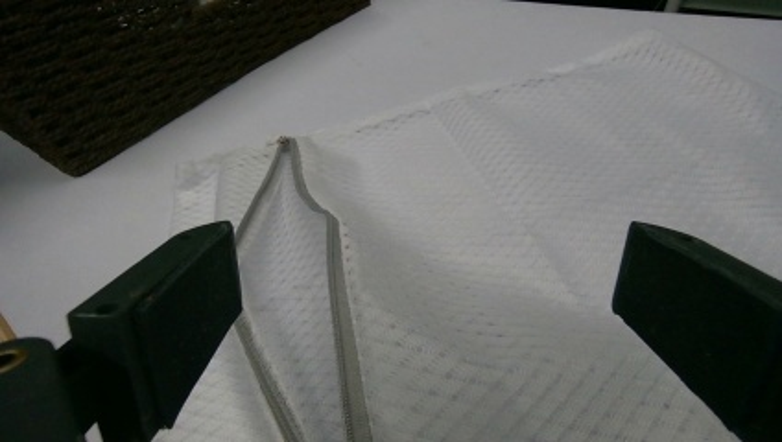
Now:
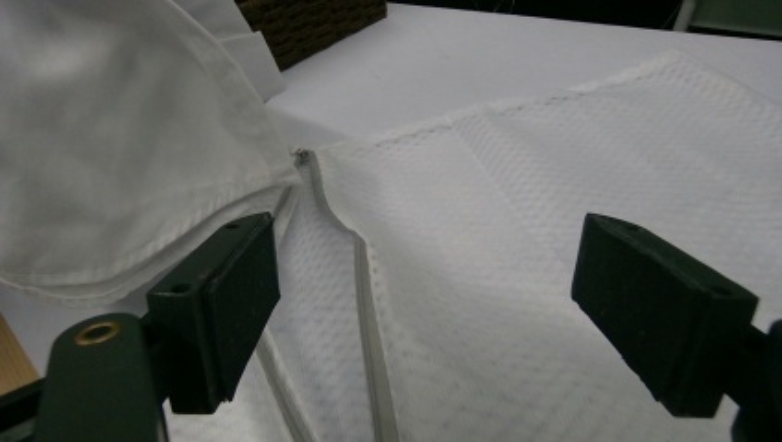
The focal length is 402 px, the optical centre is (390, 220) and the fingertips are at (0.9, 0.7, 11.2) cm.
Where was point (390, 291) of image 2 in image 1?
[361, 266]
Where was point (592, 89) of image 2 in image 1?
[569, 70]
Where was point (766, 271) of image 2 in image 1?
[726, 240]
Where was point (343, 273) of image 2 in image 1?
[321, 253]
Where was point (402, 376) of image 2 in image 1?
[368, 342]
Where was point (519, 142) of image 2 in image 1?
[495, 124]
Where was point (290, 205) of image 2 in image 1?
[271, 191]
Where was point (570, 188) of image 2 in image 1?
[543, 167]
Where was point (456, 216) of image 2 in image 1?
[432, 196]
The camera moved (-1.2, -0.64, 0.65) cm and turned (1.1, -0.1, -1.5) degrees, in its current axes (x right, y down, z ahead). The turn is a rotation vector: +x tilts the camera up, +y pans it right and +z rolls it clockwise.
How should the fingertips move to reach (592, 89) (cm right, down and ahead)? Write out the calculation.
Same point in image 1: (569, 70)
Lens distortion: small
With the camera's turn undone = (569, 70) rotated by (-1.1, 0.1, 1.5) degrees = (572, 83)
Disparity in x = 572 − 592 = -20 px
Pixels from centre = 572 − 390 = 182 px
Depth = (focal length × move right − pixels from centre × move ahead) ÷ disparity = (402 × (-1.2) − 182 × 0.65) ÷ (-20) = (-482.4 − 118.3) ÷ (-20) = -600.7 ÷ (-20) = 30.0 cm
Right of the camera ≈ 15.2 cm
Down from the camera ≈ -9.9 cm
Offset = (right, down, depth) − fingertips = (15.2, -9.9, 30.0) − (0.9, 0.7, 11.2) = (14.3, -10.6, 18.8) cm
Is that point where the fingertips would close? no
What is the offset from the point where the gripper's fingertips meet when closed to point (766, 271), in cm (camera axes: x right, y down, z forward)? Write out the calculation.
Same point in image 1: (726, 240)
Lens distortion: small
With the camera's turn undone = (726, 240) rotated by (-1.1, 0.1, 1.5) degrees = (727, 257)
Disparity in x = 727 − 766 = -39 px
Pixels from centre = 727 − 390 = 337 px
Depth = (focal length × move right − pixels from centre × move ahead) ÷ disparity = (402 × (-1.2) − 337 × 0.65) ÷ (-39) = (-482.4 − 219.05) ÷ (-39) = -701.45 ÷ (-39) = 18.0 cm
Right of the camera ≈ 17.0 cm
Down from the camera ≈ 2.3 cm
Offset = (right, down, depth) − fingertips = (17.0, 2.3, 18.0) − (0.9, 0.7, 11.2) = (16.1, 1.6, 6.8) cm
Is that point where the fingertips would close? no
